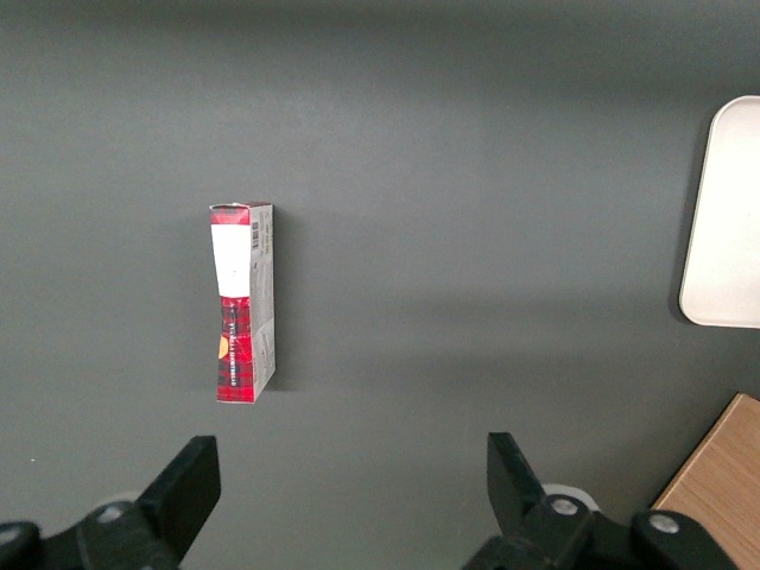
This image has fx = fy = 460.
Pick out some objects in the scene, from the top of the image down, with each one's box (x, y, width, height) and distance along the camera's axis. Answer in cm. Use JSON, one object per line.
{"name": "white plastic tray", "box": [680, 96, 80, 232], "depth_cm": 54.6}
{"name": "red and white box", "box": [210, 202, 66, 202], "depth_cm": 43.2}
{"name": "brown wooden board", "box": [654, 394, 106, 175], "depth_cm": 55.2}

